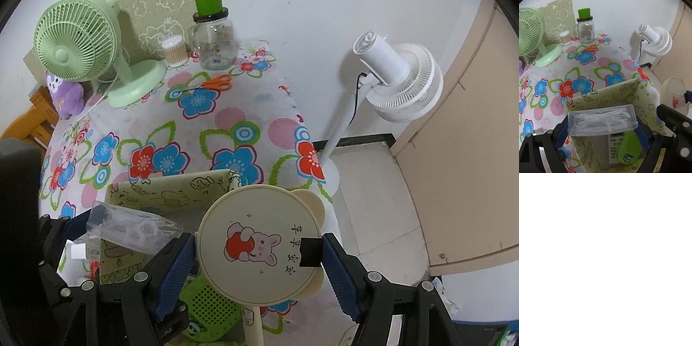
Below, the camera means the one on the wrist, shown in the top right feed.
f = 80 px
Which one's nearer, the open yellow-green storage box @ (x=606, y=92) or the spot at (x=587, y=122)?
The spot at (x=587, y=122), by the look of it.
Please report the distance between the lens and the flowered tablecloth @ (x=579, y=69). Answer in millimeters.
The camera is 287 millimeters from the flowered tablecloth @ (x=579, y=69).
Give me the direct distance from the cotton swab tub @ (x=565, y=37) to the spot at (x=645, y=58). Answer in millimeters.
Just about 1094 millimeters.
Guess how far the white remote control @ (x=615, y=145) is from the lens. Answer in millimeters.
About 150 millimeters.
Tell me the distance from the viewpoint to the cotton swab tub @ (x=565, y=37). Answer in millimeters.
The camera is 331 millimeters from the cotton swab tub @ (x=565, y=37).
